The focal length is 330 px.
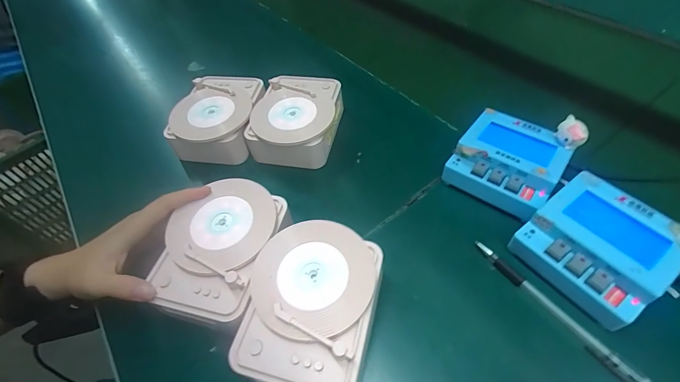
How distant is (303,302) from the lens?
26.3cm

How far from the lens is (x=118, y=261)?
297 mm

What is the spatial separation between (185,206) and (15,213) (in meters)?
1.155

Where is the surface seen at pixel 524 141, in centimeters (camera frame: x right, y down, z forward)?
(20.0, -5.4, 36.4)

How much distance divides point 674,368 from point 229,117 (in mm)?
501

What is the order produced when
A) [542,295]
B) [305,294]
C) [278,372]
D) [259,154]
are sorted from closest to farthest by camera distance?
[278,372] < [305,294] < [542,295] < [259,154]

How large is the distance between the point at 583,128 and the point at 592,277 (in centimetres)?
14.7

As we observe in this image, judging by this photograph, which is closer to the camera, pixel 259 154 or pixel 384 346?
pixel 384 346

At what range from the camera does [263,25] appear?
4.109ft

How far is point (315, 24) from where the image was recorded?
1.063m

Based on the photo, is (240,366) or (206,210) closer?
(240,366)

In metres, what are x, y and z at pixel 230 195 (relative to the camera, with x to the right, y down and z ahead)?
(-0.110, 0.004, 0.334)

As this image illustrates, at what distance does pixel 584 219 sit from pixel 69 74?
1.782m

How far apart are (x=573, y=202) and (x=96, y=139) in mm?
1745

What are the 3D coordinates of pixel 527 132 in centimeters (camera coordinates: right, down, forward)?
(20.6, -6.5, 36.8)

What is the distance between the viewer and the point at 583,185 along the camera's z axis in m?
0.311

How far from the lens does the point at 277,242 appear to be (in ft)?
0.978

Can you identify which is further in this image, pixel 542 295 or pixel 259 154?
pixel 259 154

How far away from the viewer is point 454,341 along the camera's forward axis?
1.009ft

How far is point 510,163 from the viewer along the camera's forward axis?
33.8 cm

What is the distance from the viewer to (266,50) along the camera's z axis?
142.0 cm

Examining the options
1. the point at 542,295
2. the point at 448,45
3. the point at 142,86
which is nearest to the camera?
the point at 542,295

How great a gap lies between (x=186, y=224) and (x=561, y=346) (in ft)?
1.156
